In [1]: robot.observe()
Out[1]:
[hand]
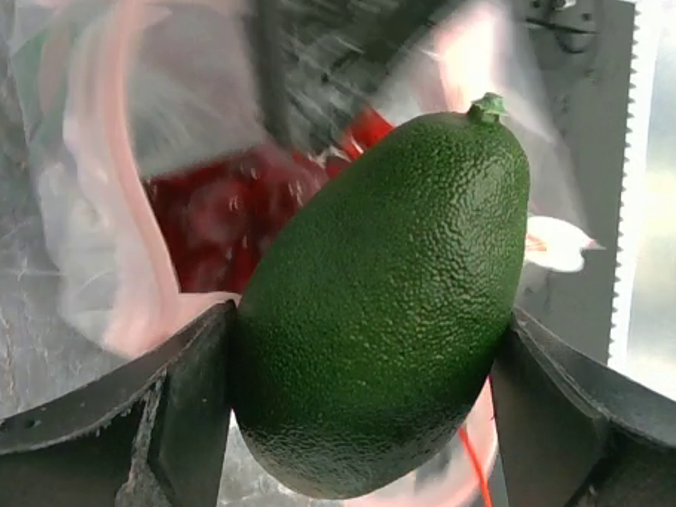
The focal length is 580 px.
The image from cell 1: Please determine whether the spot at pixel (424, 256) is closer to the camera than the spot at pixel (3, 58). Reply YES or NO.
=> YES
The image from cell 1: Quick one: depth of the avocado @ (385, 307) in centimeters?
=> 11.0cm
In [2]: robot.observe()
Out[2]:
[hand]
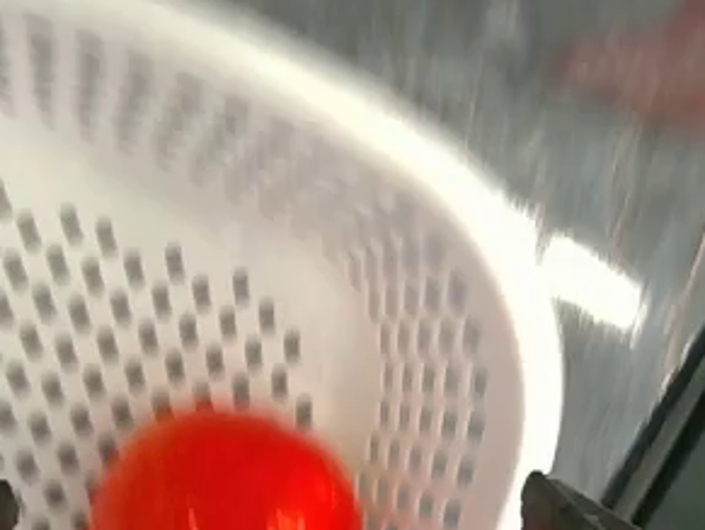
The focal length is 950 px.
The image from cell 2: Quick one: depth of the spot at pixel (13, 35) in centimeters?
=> 20.6cm
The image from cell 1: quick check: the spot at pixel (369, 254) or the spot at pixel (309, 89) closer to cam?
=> The spot at pixel (309, 89)
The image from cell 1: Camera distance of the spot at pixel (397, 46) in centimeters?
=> 9.1cm
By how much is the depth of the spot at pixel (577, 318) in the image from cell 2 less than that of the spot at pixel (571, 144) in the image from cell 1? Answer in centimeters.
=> 7.6cm
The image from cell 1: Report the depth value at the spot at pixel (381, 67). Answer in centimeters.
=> 9.4cm
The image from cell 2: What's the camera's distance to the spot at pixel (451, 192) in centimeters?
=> 21.6cm
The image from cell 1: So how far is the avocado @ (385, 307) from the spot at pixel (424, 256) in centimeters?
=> 1.2cm
